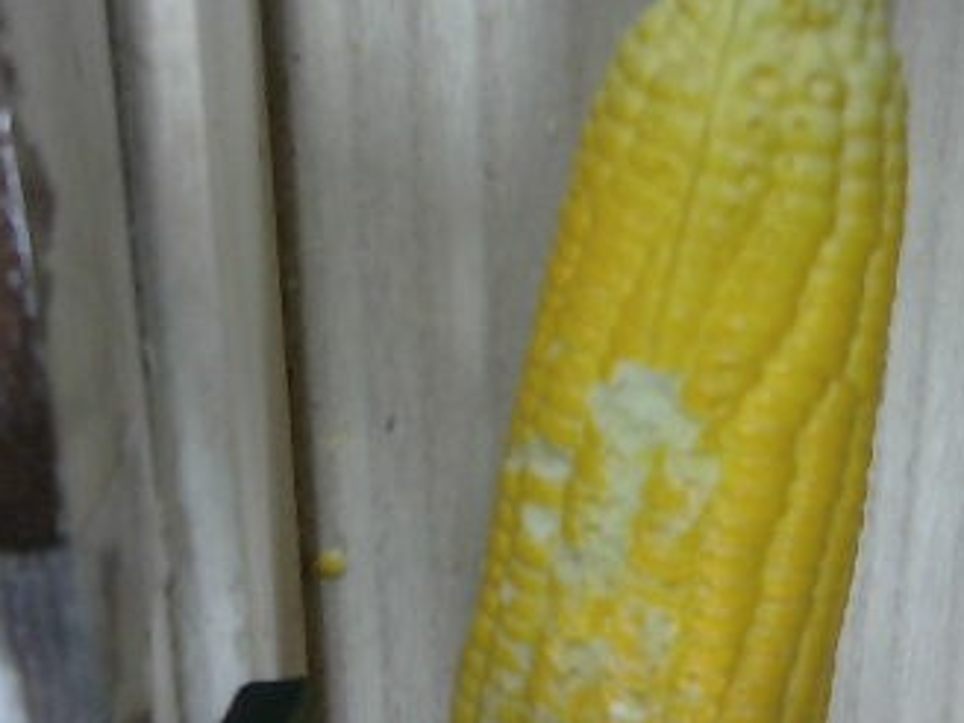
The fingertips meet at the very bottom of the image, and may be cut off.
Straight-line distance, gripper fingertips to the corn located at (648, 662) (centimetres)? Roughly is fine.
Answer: approx 1 centimeter
